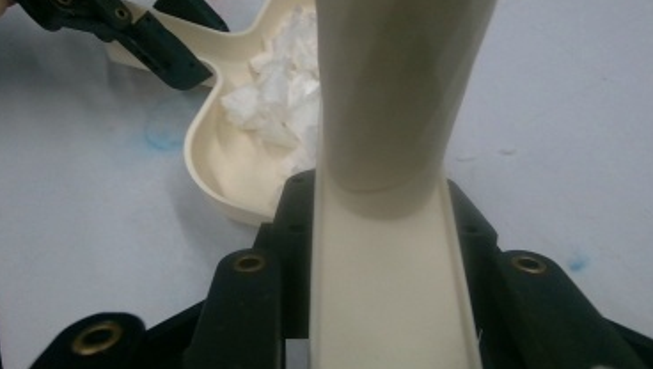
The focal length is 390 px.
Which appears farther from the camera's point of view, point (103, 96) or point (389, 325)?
point (103, 96)

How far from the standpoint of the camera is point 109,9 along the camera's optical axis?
0.549 ft

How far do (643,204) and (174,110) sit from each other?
254 millimetres

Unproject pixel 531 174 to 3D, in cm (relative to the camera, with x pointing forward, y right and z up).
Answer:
(19.8, 10.7, 0.5)

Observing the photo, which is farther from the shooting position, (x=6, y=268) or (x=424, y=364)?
(x=6, y=268)

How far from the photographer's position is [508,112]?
0.731ft

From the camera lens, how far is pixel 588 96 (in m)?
0.230

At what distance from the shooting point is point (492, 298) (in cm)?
7.1

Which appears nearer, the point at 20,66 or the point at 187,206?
the point at 187,206

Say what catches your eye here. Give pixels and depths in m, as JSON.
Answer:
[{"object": "brush", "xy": [387, 272], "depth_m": 0.075}]

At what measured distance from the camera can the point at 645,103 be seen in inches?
8.93

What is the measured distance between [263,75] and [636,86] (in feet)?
0.750

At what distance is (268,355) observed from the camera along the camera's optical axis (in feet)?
0.170

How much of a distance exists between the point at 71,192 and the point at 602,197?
10.50 inches

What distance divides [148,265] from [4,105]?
0.145 m

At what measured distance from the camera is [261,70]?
0.211 m

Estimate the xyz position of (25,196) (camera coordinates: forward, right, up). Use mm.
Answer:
(193, -148, -6)

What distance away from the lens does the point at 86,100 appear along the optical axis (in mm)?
229
